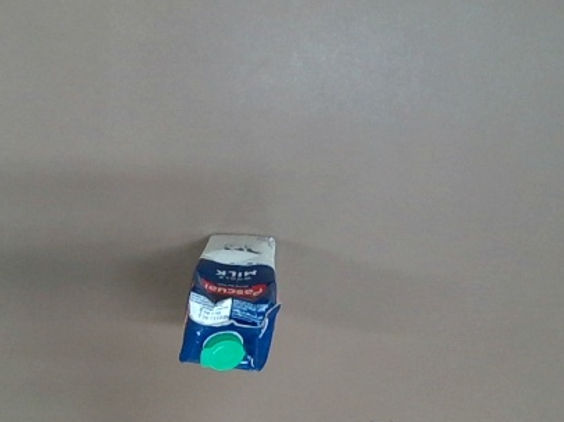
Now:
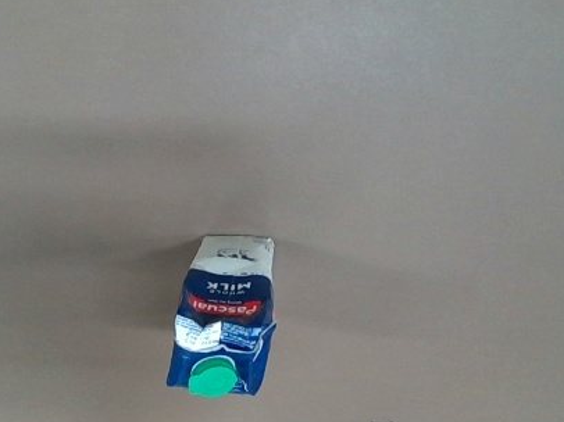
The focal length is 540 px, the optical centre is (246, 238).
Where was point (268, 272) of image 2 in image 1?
[272, 263]
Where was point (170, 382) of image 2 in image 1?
[182, 357]
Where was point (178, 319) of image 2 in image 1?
[192, 296]
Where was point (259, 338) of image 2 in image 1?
[265, 315]
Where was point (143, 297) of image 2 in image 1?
[152, 293]
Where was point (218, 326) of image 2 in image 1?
[229, 303]
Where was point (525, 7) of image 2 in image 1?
[503, 29]
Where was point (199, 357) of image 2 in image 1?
[210, 331]
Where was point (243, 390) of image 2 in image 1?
[250, 366]
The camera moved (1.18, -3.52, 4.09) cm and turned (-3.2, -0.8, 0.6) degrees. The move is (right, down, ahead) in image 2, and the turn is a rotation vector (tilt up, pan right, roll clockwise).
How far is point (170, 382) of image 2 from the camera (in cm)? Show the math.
Match in image 1: (182, 357)
Lens distortion: small
Corrected for the turn = (182, 357) rotated by (3.2, 0.8, -0.6) degrees = (191, 326)
Disparity in y = 326 - 382 = -56 px
Pixels from centre = 326 - 238 = 88 px
Depth = (focal length * move down - pixels from centre * move ahead) / disparity = (540 * (-3.52) - 88 * 4.09) / (-56) = (-1900.8 - 359.92) / (-56) = -2260.72 / (-56) = 40.4 cm
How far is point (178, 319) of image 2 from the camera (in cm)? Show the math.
Match in image 1: (192, 296)
Lens distortion: small
Corrected for the turn = (192, 296) rotated by (3.2, 0.8, -0.6) degrees = (200, 266)
Disparity in y = 266 - 319 = -53 px
Pixels from centre = 266 - 238 = 28 px
Depth = (focal length * move down - pixels from centre * move ahead) / disparity = (540 * (-3.52) - 28 * 4.09) / (-53) = (-1900.8 - 114.52) / (-53) = -2015.32 / (-53) = 38.0 cm
